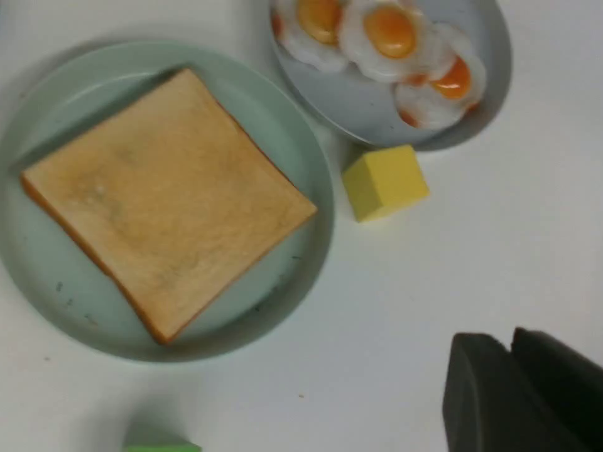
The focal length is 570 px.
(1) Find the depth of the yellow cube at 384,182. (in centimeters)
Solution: Its depth is about 34.1 centimeters.
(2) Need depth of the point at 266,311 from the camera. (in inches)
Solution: Roughly 12.7 inches.
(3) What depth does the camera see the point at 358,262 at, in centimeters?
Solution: 35.7 centimeters or so.
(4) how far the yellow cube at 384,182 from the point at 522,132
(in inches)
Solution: Just about 6.1 inches.
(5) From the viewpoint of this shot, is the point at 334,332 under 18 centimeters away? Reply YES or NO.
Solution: NO
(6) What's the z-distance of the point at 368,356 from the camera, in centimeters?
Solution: That's 34.1 centimeters.
